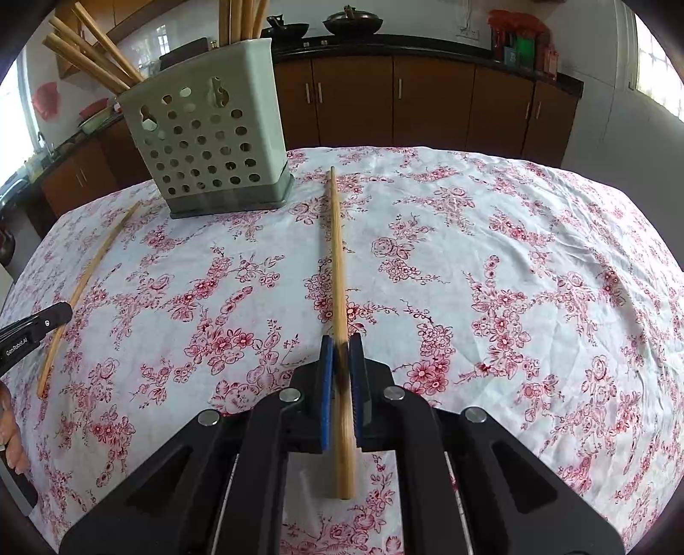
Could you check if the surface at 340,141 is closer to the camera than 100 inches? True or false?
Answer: True.
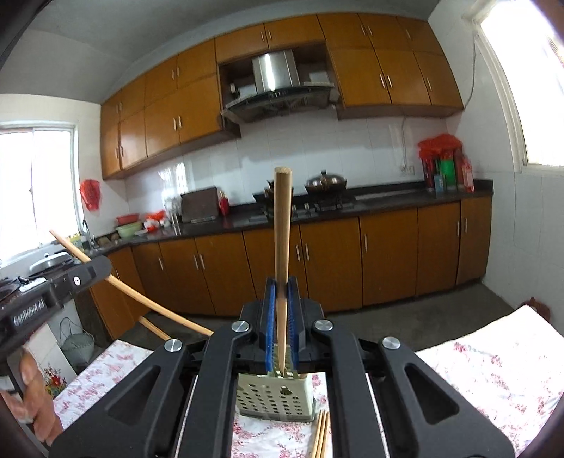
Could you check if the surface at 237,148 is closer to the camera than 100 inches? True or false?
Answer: True.
